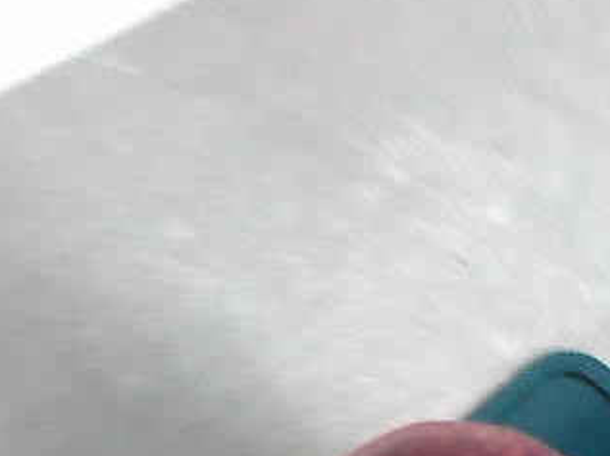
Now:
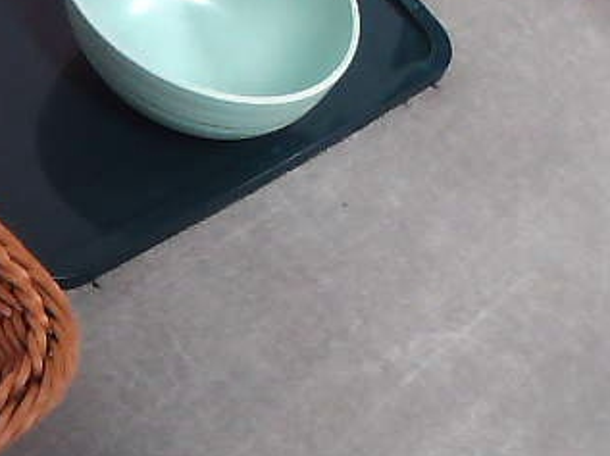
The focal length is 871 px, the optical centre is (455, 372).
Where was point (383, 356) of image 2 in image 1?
out of view
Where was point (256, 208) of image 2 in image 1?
out of view
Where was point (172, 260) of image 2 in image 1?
out of view
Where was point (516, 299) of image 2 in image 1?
out of view
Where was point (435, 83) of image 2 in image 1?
out of view
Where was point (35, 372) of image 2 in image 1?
out of view
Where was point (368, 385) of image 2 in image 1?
out of view
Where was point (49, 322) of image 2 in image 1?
out of view
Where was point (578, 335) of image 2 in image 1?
out of view
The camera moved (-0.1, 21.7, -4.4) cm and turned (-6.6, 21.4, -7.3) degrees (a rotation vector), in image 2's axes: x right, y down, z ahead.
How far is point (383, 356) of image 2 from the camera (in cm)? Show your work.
Match in image 1: out of view, so can't triangulate
Estimated depth ≈ 38.7 cm
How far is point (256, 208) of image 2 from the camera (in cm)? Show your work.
Match in image 1: out of view, so can't triangulate
Estimated depth ≈ 39.1 cm
